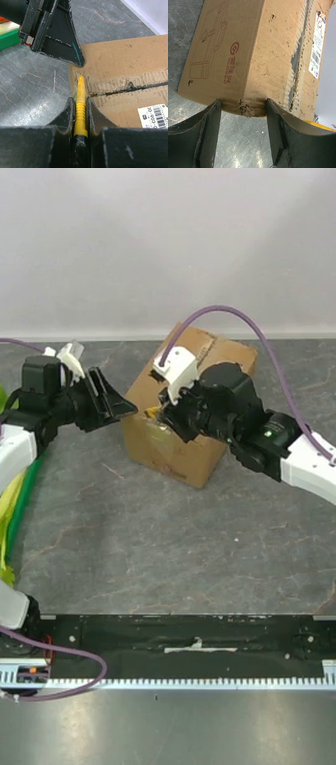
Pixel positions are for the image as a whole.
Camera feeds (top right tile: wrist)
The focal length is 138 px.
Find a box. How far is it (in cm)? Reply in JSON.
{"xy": [246, 52], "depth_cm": 13.4}
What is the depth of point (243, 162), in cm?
39.0
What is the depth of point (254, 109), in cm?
13.3
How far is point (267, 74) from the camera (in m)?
0.15
